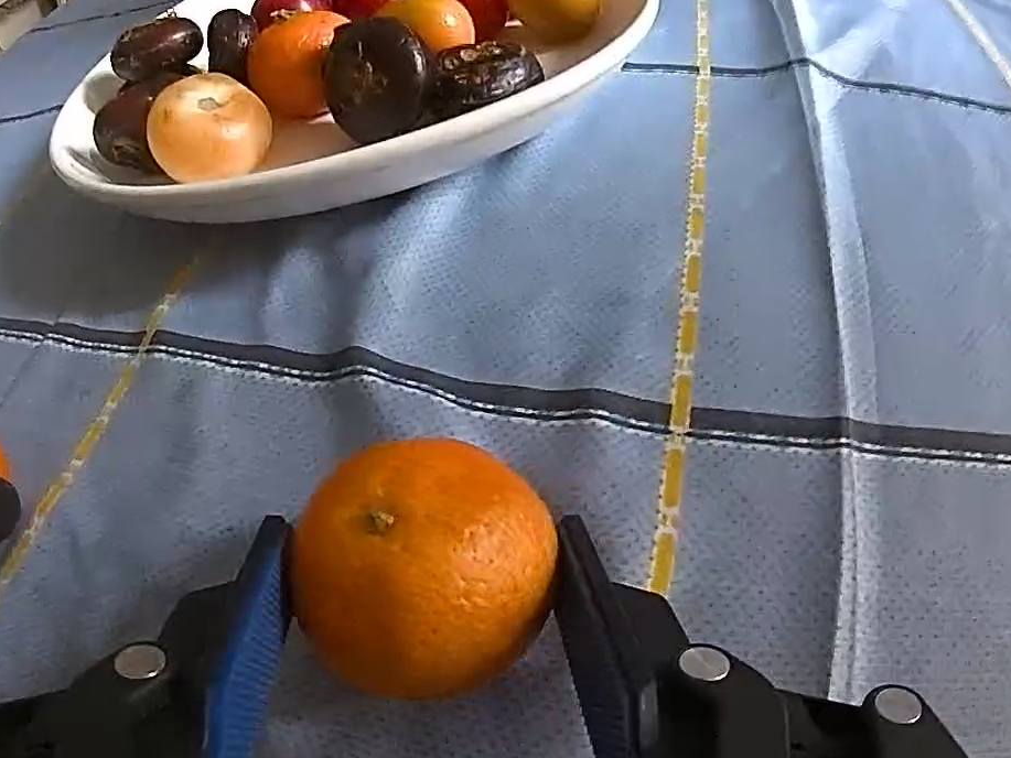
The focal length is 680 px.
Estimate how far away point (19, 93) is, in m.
0.423
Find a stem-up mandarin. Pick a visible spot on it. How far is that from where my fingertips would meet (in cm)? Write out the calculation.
Where the fingertips would meet: pixel (432, 550), depth ≈ 12.9 cm
Stem-up mandarin: pixel (426, 567), depth ≈ 9.7 cm
Ahead = object depth - fingertip depth = 9.7 - 12.9 = -3.2 cm
Right of the fingertips ≈ -0.1 cm
Down from the fingertips ≈ -0.6 cm
Total distance = sqrt(ahead^2 + right^2 + down^2) = sqrt((-3.2)^2 + (-0.1)^2 + (-0.6)^2) = 3.3 cm
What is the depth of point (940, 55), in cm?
21.6
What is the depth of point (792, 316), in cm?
15.4
